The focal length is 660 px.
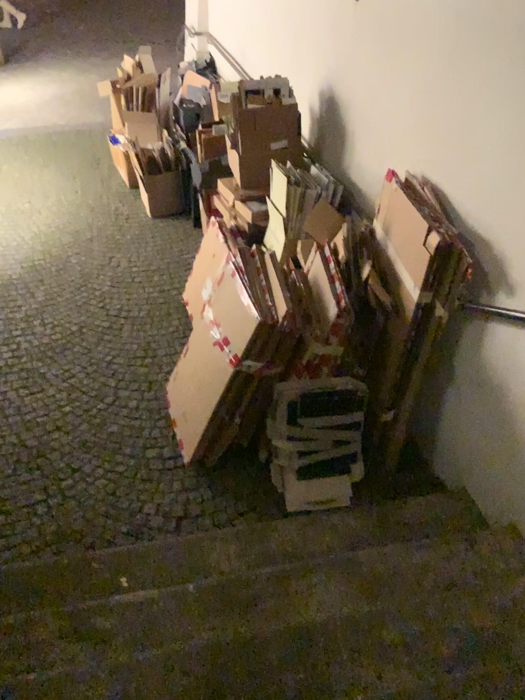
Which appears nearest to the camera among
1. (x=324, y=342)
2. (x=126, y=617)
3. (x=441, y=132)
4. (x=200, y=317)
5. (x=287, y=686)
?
(x=287, y=686)

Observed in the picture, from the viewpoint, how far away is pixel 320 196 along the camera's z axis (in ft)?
10.6

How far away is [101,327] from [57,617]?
215cm

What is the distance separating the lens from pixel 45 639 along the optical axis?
212 centimetres

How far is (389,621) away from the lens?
2.03m

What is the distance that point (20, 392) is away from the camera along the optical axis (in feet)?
11.7

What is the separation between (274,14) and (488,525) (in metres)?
3.47

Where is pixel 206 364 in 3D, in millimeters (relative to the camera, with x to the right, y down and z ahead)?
(-268, 68, 3140)

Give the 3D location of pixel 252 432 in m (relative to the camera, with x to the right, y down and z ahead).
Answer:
(-0.05, 0.39, 3.13)

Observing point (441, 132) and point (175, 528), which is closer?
point (441, 132)

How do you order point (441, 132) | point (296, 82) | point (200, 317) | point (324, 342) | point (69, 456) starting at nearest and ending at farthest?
point (441, 132)
point (324, 342)
point (69, 456)
point (200, 317)
point (296, 82)

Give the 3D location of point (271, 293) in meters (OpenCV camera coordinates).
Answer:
(0.04, -0.25, 2.85)

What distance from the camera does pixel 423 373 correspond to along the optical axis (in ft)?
9.29

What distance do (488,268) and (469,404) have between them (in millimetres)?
582

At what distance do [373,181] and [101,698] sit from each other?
245cm

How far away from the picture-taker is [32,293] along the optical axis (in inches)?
173

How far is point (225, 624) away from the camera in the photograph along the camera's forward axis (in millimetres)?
2100

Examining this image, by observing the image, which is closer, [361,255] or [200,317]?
[361,255]

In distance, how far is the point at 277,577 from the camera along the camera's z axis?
91.9 inches

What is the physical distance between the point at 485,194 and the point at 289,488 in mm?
1462

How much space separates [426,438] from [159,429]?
1.32 meters

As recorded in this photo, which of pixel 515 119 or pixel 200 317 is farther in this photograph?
pixel 200 317

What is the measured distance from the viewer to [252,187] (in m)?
3.80
